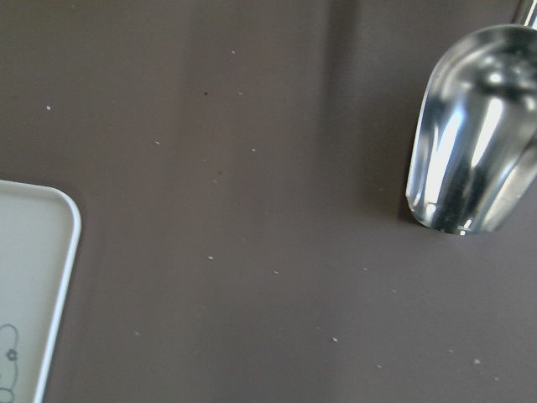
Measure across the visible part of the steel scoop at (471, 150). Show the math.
True size ≈ 14.0 cm
Edges: (471, 34), (471, 232)
Size in pixels = 232 - 34 = 198 px
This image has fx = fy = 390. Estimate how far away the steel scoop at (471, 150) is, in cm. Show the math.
Depth = focal length * true size / size in pixels = 390 * 14.0 / 198 = 27.6 cm
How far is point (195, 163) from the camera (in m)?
0.331
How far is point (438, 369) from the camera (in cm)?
28.4
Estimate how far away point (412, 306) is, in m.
0.293
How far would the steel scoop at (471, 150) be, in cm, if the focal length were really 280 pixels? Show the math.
Depth = focal length * true size / size in pixels = 280 * 14.0 / 198 = 19.8 cm
